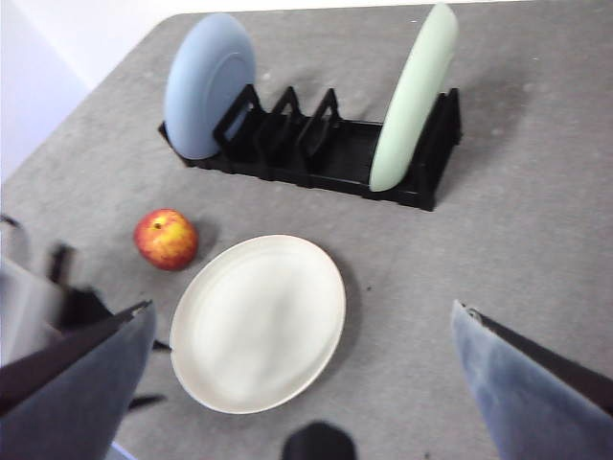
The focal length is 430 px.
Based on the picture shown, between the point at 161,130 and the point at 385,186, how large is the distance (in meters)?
0.36

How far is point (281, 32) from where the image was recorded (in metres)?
0.83

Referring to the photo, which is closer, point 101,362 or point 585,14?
point 101,362

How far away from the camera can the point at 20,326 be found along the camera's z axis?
27.8cm

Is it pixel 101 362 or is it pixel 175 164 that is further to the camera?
pixel 175 164

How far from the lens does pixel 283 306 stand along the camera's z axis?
0.48m

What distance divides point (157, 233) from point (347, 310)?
24.8 cm

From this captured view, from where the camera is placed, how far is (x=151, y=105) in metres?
0.82

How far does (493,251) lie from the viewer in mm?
441

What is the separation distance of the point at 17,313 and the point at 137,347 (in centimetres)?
24.2

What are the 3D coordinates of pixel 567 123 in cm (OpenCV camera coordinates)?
(29.3, -12.2, 50.1)

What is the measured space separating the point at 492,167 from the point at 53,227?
659 millimetres

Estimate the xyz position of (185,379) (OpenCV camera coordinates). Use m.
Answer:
(-0.132, 0.155, 0.444)

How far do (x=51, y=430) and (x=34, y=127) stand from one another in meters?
1.68

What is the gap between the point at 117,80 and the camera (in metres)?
0.92

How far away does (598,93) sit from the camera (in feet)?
1.68

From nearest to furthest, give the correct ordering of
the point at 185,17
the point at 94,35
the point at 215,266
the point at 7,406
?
1. the point at 7,406
2. the point at 215,266
3. the point at 185,17
4. the point at 94,35

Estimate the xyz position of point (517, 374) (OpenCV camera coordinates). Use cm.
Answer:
(3.9, 2.8, 8.3)

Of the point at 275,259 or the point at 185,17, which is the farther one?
the point at 185,17

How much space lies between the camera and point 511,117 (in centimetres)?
53.2

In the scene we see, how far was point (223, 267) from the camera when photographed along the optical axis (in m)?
0.52

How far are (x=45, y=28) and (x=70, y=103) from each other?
0.805 feet

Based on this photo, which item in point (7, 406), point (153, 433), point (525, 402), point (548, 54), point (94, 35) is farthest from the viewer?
point (94, 35)
